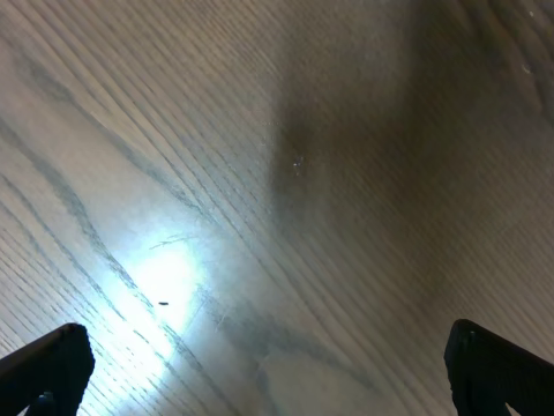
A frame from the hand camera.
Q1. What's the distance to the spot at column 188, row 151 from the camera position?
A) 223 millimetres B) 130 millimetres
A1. A) 223 millimetres

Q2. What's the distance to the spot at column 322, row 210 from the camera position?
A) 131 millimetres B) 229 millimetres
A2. B) 229 millimetres

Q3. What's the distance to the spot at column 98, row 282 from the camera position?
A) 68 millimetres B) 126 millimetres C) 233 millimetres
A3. C) 233 millimetres

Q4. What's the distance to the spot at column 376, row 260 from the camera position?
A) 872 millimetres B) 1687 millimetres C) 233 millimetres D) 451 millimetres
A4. C) 233 millimetres

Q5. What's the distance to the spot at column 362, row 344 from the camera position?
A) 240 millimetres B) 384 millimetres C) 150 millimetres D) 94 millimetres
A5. A) 240 millimetres

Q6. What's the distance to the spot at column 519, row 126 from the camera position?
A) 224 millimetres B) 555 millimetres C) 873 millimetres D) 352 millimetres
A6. A) 224 millimetres

